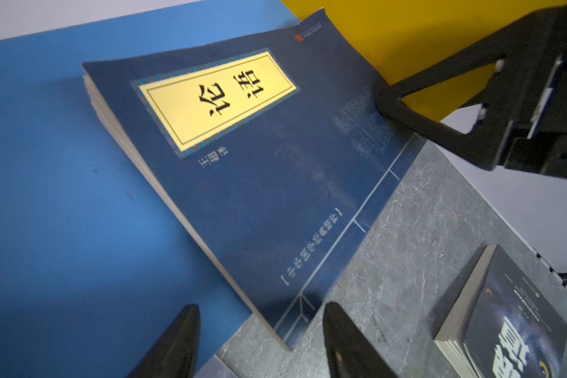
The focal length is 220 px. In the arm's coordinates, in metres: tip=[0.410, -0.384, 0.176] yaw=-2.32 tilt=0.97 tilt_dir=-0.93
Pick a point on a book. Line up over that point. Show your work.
Book: pixel (246, 123)
Going straight down, the gripper lands at: (256, 319)
Offset right in the picture ≈ -0.009 m
Offset up in the picture ≈ 0.086 m
Picture right, in the arm's axes = (cos(yaw), sin(yaw)) = (cos(-2.32), sin(-2.32)) = (-0.681, -0.732)
Picture up, in the arm's axes = (-sin(yaw), cos(yaw)) = (0.732, -0.681)
Move = offset right × picture right + offset up × picture up = -0.009 × (-0.681, -0.732) + 0.086 × (0.732, -0.681) = (0.069, -0.052) m
New position = tip + move = (0.410, -0.384) + (0.069, -0.052) = (0.479, -0.436) m
Distance to move = √(0.069² + (-0.052)²) = 0.086 m
Lined up to begin with (within 0.02 m)? 0.086 ≥ 0.02, so no
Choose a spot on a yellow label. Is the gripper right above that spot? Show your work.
Yellow label: pixel (198, 102)
Going straight down, the gripper lands at: (256, 319)
Offset right in the picture ≈ -0.034 m
Offset up in the picture ≈ 0.088 m
Picture right, in the arm's axes = (cos(yaw), sin(yaw)) = (cos(-2.32), sin(-2.32)) = (-0.681, -0.732)
Picture up, in the arm's axes = (-sin(yaw), cos(yaw)) = (0.732, -0.681)
Move = offset right × picture right + offset up × picture up = -0.034 × (-0.681, -0.732) + 0.088 × (0.732, -0.681) = (0.088, -0.035) m
New position = tip + move = (0.410, -0.384) + (0.088, -0.035) = (0.498, -0.419) m
Distance to move = √(0.088² + (-0.035)²) = 0.095 m
Lined up (within 0.02 m)? 0.095 ≥ 0.02, so no
